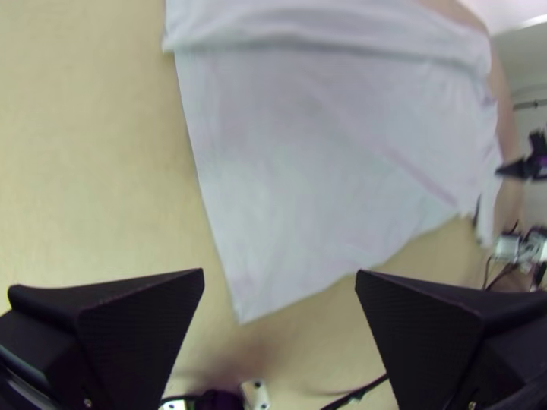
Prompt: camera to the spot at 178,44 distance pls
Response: 7.9 inches.

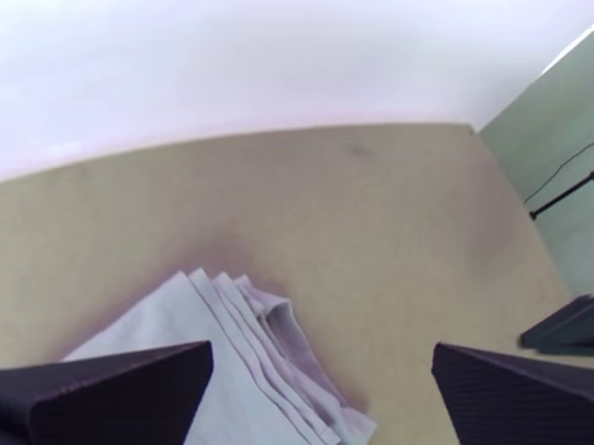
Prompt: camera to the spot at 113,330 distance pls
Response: 8.8 inches.

